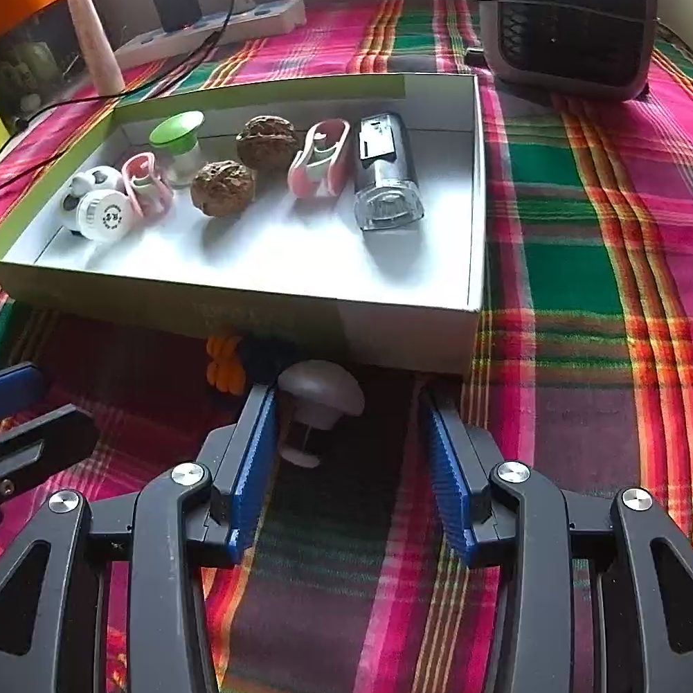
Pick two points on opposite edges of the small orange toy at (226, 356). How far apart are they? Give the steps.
Physical span: about 1.9 cm
Edge pixels: (226, 334), (226, 394)
Span in the image = 394 - 334 = 60 px
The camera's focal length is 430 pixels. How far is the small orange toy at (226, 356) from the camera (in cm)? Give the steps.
Depth = focal length * physical span / span in the image = 430 * 1.9 / 60 = 13.6 cm
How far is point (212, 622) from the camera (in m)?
0.09
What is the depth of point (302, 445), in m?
0.12
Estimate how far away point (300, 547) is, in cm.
10.5
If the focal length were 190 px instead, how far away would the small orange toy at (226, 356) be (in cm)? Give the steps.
Depth = focal length * physical span / span in the image = 190 * 1.9 / 60 = 6.0 cm
